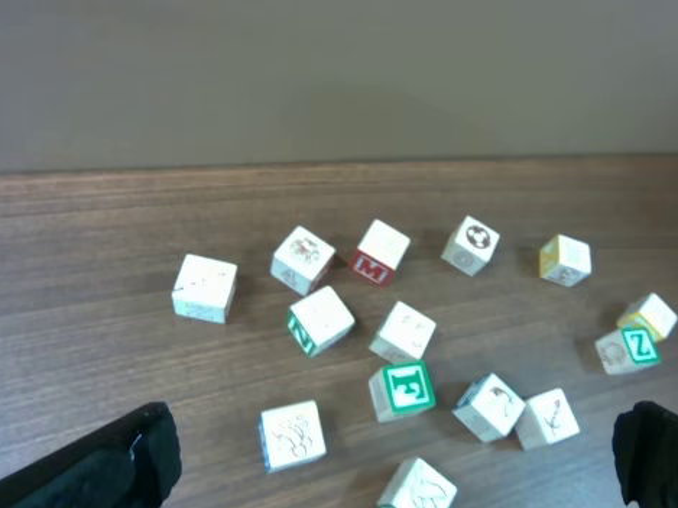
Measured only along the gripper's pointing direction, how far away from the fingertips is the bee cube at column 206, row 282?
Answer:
7.1 inches
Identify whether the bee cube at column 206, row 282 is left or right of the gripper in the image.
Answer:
left
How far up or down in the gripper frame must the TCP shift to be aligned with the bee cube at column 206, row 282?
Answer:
down 2.6 inches
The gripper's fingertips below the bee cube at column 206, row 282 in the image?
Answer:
yes
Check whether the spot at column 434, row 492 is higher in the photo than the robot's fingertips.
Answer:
no
